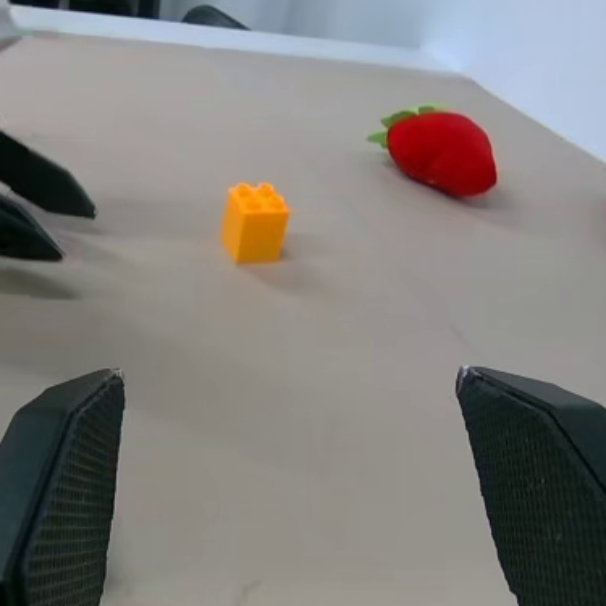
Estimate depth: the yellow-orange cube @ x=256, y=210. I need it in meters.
0.372 meters
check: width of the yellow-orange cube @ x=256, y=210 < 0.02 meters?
nope
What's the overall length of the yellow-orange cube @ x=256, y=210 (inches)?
2.0 inches
